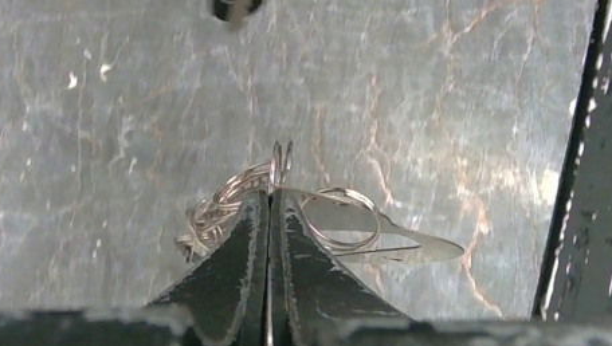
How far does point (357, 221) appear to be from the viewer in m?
0.40

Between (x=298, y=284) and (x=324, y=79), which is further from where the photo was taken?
(x=324, y=79)

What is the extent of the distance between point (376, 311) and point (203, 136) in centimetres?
34.2

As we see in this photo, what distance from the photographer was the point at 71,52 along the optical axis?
41.1cm

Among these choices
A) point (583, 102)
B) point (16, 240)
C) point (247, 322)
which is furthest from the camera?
point (583, 102)

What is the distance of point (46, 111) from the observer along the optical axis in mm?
405

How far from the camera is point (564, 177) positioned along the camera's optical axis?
0.41 meters

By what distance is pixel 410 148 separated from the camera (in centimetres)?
40.9

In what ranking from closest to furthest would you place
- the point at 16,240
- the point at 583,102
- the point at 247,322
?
1. the point at 247,322
2. the point at 16,240
3. the point at 583,102

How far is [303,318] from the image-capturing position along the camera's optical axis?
0.07m

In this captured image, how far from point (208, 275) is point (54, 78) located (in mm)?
368

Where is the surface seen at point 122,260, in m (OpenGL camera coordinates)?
(-0.125, -0.059, -0.393)

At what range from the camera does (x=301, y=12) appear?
420 mm

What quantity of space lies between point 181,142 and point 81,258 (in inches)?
4.08

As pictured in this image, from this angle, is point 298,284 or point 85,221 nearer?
point 298,284

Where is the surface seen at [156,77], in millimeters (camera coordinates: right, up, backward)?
(-108, 69, -411)

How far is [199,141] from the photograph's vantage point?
405 mm

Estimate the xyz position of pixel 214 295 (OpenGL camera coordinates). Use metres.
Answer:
(-0.013, -0.017, -0.084)

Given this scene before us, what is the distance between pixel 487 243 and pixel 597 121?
11.8 centimetres

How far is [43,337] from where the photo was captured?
33 millimetres

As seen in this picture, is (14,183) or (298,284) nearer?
(298,284)

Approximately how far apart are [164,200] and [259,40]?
133mm
